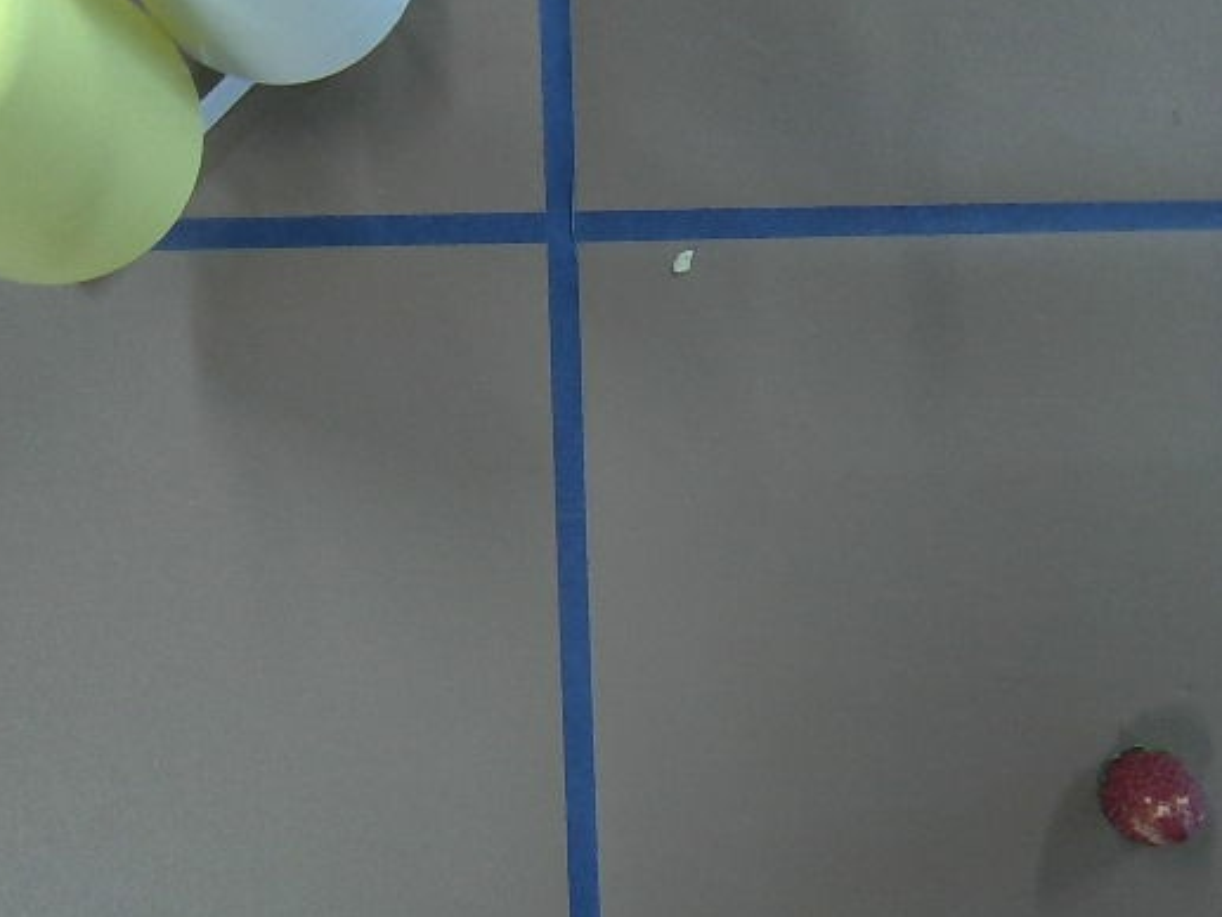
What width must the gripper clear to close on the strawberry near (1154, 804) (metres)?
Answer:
approx. 0.029 metres
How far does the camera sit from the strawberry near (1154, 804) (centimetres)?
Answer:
approx. 34.3 centimetres
